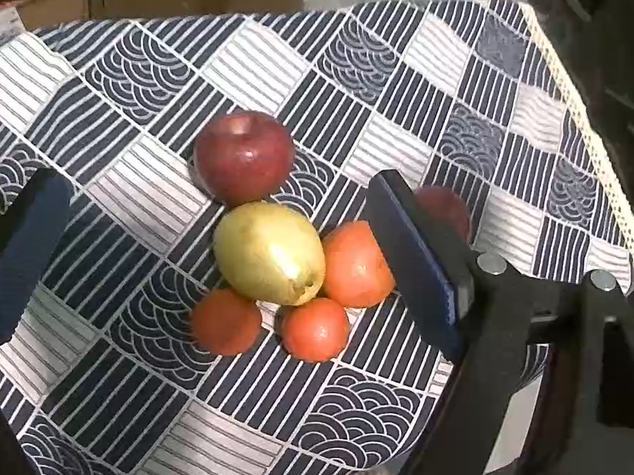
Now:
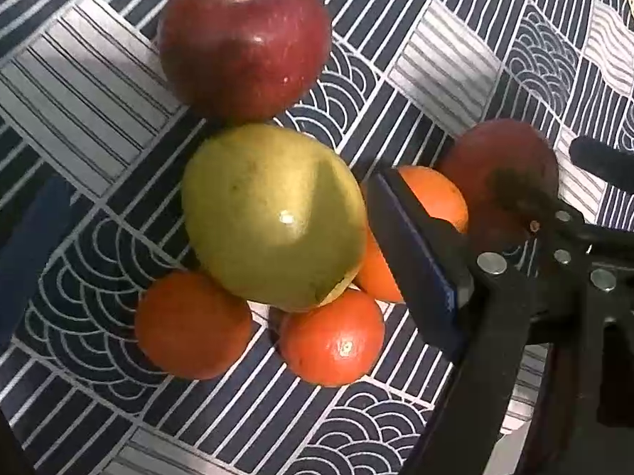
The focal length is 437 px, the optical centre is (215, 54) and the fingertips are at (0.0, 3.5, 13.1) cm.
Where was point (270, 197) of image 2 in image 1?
[264, 237]
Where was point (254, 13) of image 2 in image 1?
[249, 140]
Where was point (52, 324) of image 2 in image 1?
[135, 332]
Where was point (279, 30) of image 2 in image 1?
[264, 150]
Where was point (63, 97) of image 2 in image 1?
[136, 196]
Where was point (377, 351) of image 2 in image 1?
[344, 337]
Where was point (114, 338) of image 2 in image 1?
[175, 340]
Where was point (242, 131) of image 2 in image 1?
[245, 206]
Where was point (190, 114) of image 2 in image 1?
[214, 202]
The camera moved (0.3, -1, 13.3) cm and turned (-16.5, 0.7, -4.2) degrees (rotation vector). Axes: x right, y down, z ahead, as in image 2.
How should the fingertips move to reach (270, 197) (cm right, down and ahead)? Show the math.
Match in image 1: (264, 237)
Lens distortion: too large to triangulate
Depth: about 13.9 cm
Right of the camera: about 1.8 cm
Down from the camera: about 4.8 cm
Offset = (right, down, depth) - fingertips = (1.8, 4.8, 13.9) - (0.0, 3.5, 13.1) = (1.8, 1.3, 0.8) cm
Between the fingers? maybe
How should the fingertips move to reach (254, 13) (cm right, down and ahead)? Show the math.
Match in image 1: (249, 140)
Lens distortion: too large to triangulate
Depth: about 15.8 cm
Right of the camera = (x - centre x) * depth / focal length = (254 - 215) * 15.8 / 437 = 1.4 cm
Down from the camera = (y - centre y) * depth / focal length = (13 - 54) * 15.8 / 437 = -1.5 cm
Offset = (right, down, depth) - fingertips = (1.4, -1.5, 15.8) - (0.0, 3.5, 13.1) = (1.4, -5.0, 2.7) cm
Between the fingers? no
